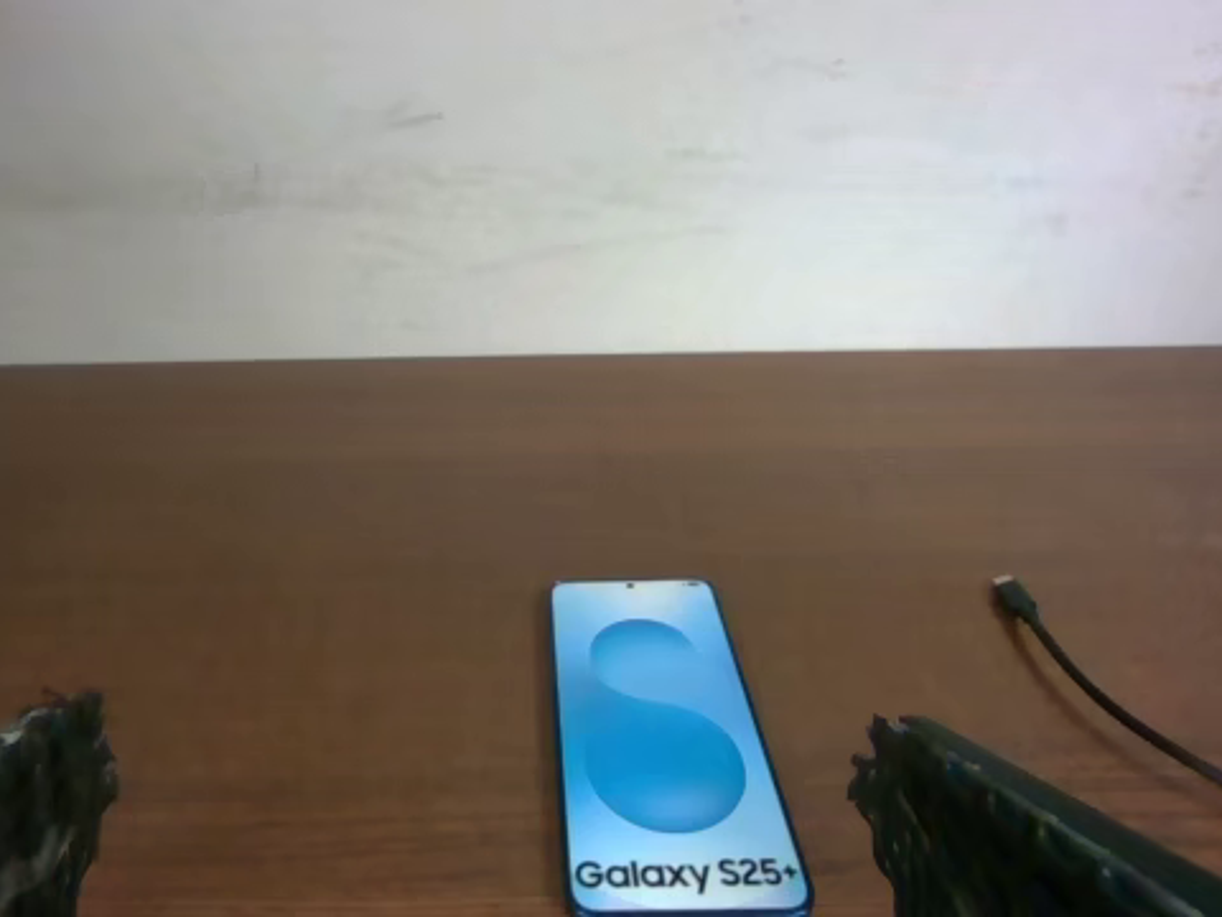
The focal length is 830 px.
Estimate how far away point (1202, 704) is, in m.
0.325
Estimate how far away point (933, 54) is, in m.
0.530
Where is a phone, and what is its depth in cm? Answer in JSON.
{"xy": [683, 844], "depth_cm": 26.8}
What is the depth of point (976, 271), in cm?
60.1
